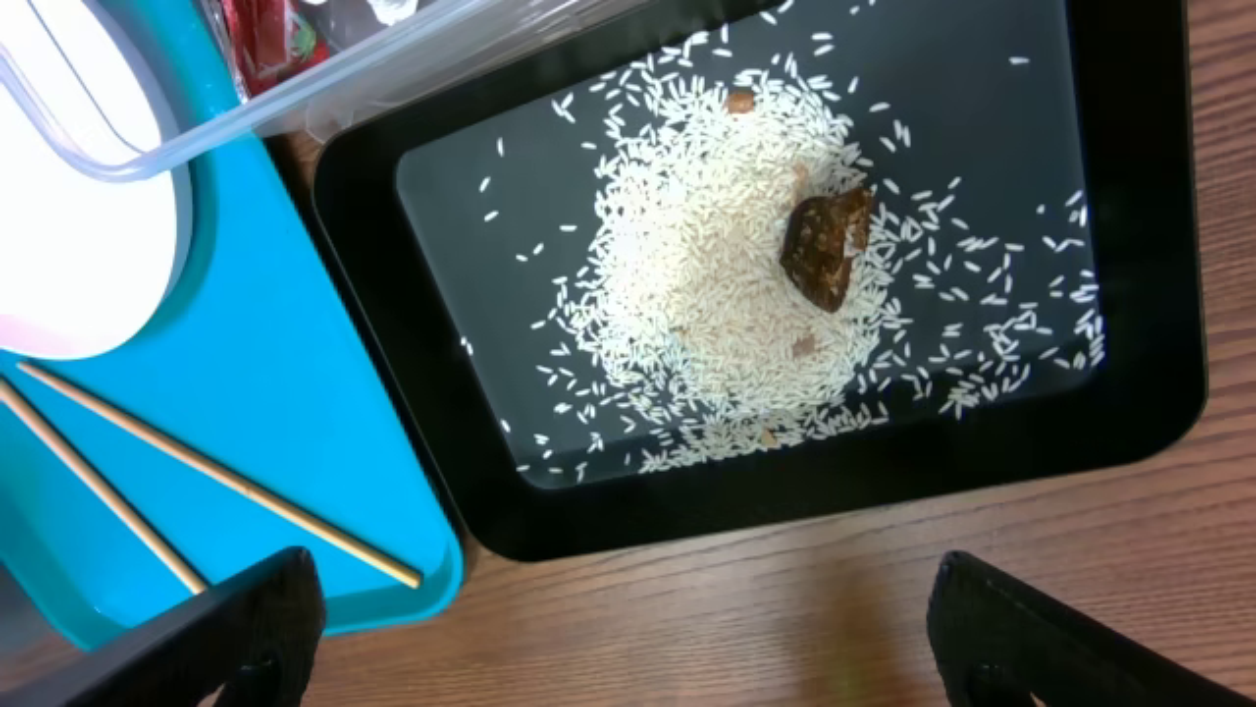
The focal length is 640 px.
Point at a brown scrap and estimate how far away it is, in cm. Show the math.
Position in the image: (831, 218)
Endpoints: (811, 301), (836, 198)
Span in the image = √((836 - 811)² + (301 - 198)²) = 106 px
Actual span ≈ 3.6 cm
Depth = focal length × actual span / span in the image = 640 × 3.6 / 106 = 21.7 cm
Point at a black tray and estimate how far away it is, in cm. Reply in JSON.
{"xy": [1105, 421], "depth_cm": 23.4}
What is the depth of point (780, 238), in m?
0.24
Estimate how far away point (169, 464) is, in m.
0.35
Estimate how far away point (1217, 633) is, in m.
0.27
